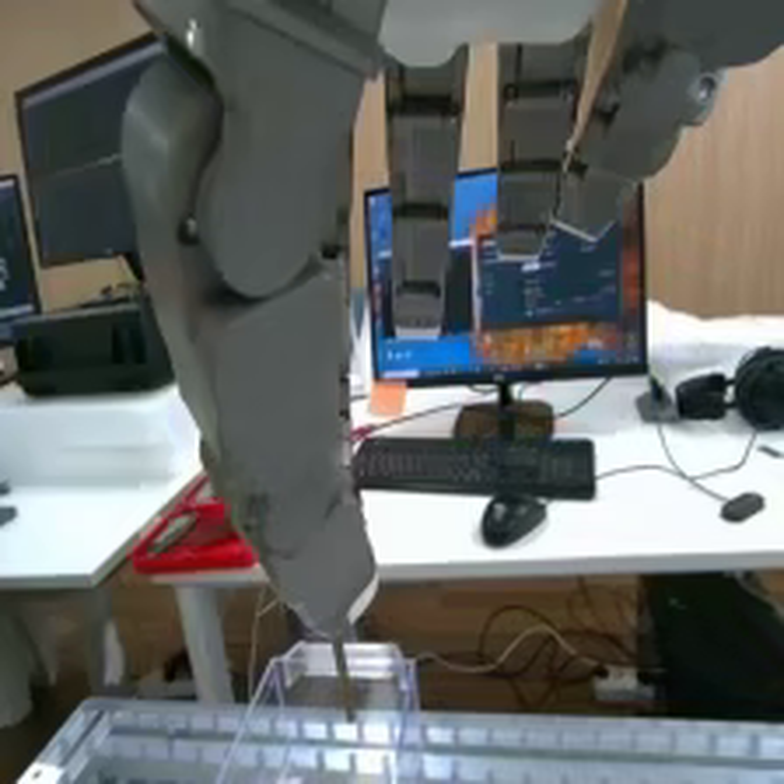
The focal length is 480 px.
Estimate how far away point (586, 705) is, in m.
1.34
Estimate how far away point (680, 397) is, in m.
0.91
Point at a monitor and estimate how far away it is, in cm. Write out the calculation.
Position in the image: (575, 309)
Opposite edges: (367, 282), (643, 273)
Size in pixels = sqrt((643 - 367)**2 + (282 - 273)**2) = 276 px
Real size ~ 54.0 cm
Depth = focal length * real size / size in pixels = 480 * 54.0 / 276 = 93.9 cm
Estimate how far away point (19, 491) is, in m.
1.06
